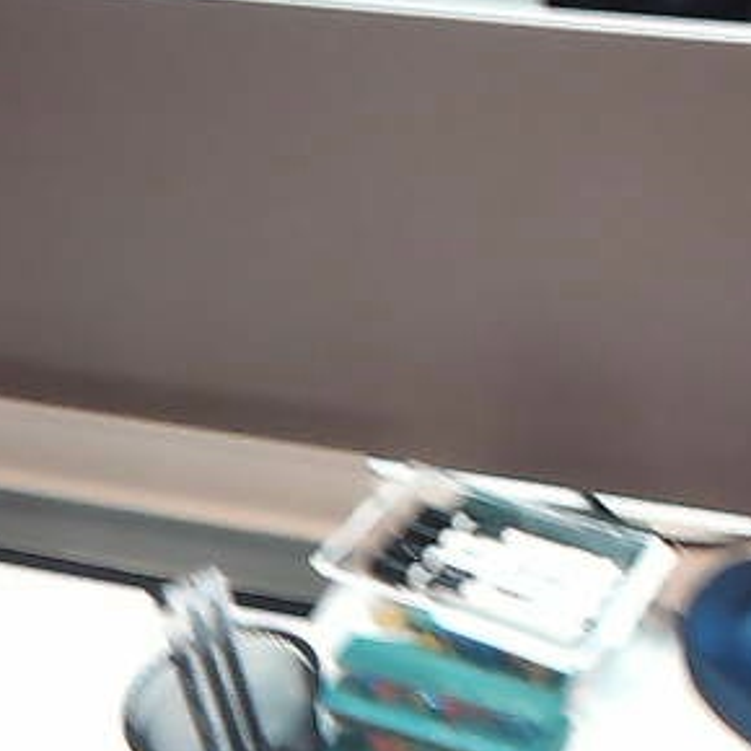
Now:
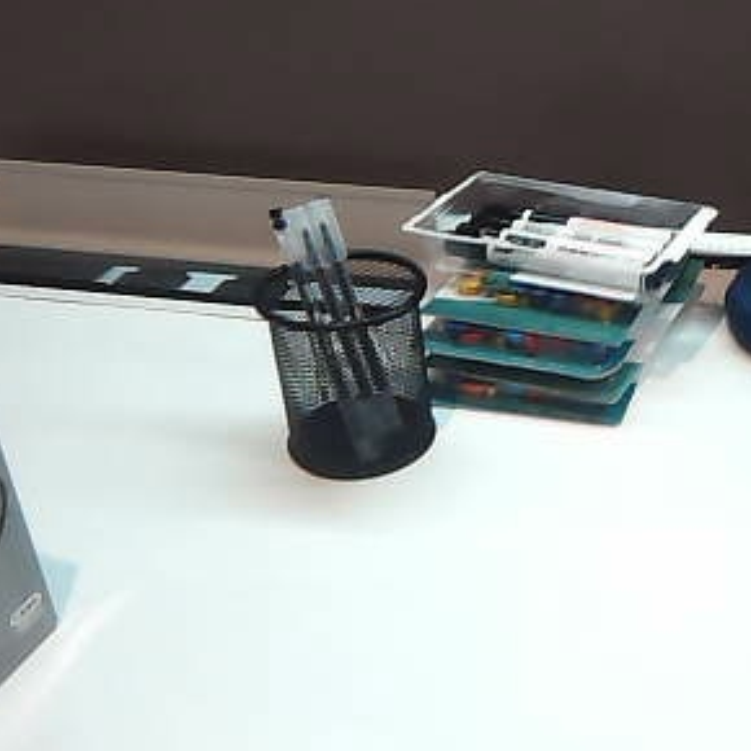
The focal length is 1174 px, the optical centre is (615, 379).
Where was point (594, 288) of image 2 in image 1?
[527, 642]
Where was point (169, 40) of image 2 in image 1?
[81, 273]
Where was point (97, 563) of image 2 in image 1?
out of view
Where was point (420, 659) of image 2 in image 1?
out of view
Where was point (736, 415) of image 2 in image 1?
out of view
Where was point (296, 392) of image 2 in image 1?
out of view
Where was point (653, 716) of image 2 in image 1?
out of view
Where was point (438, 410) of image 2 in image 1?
out of view
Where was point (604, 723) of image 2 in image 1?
out of view
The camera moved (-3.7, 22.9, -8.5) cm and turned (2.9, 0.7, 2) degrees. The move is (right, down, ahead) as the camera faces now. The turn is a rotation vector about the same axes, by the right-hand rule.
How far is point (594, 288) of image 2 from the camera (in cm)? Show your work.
Same point in image 1: (527, 642)
Lens distortion: small
With the camera's turn undone = (527, 642) rotated by (-2.9, -0.7, -2) degrees = (522, 709)
Disparity in y = 709 - 288 = 421 px
Pixels from centre = 709 - 379 = 330 px
Depth = (focal length × move down - pixels from centre × move ahead) / disparity = (1174 × 22.9 - 330 × (-8.5)) / 421 = (26884.6 - (-2805)) / 421 = 29689.6 / 421 = 70.5 cm
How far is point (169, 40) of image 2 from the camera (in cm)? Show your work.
Same point in image 1: (81, 273)
Lens distortion: small
With the camera's turn undone = (81, 273) rotated by (-2.9, -0.7, -2) degrees = (63, 351)
Disparity in y = 351 - 40 = 311 px
Pixels from centre = 351 - 379 = -28 px
Depth = (focal length × move down - pixels from centre × move ahead) / disparity = (1174 × 22.9 - (-28) × (-8.5)) / 311 = (26884.6 - 238) / 311 = 26646.6 / 311 = 85.7 cm
